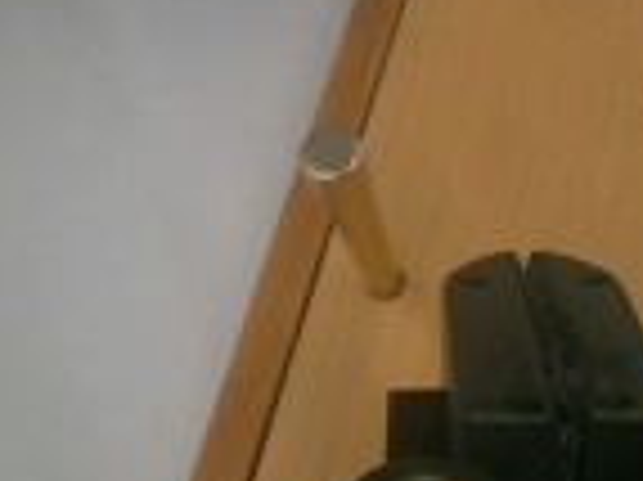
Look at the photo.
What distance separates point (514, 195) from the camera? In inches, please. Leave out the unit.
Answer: 6.3
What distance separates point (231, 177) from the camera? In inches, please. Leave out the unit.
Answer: 7.7
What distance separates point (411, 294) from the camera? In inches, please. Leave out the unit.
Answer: 6.2
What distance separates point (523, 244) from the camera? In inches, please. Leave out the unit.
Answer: 6.1
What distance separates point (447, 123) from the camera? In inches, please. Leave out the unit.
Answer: 6.6
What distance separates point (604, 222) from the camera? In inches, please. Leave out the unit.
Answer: 6.1
